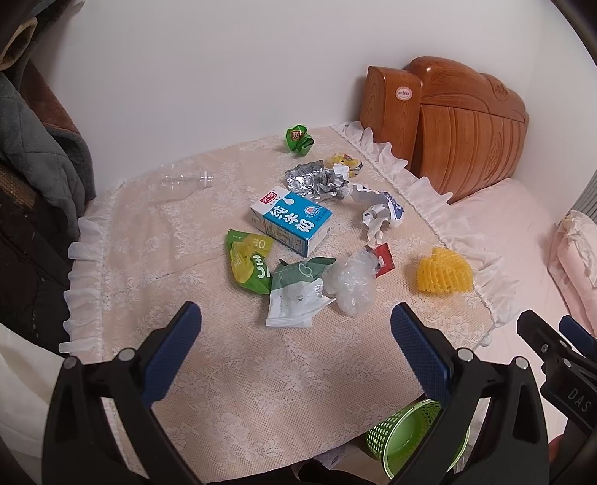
Which one is farther, camera-wise: the spot at (450, 129) or the spot at (310, 423)?
1. the spot at (450, 129) 2. the spot at (310, 423)
1

Please compute the straight-line distance between the spot at (370, 419) and the spot at (142, 131).
1. 0.636m 2. 1.127m 3. 0.359m
1

From this vantage point, how far off is the spot at (241, 368)?
1. 0.132m 2. 0.238m 3. 0.073m
2

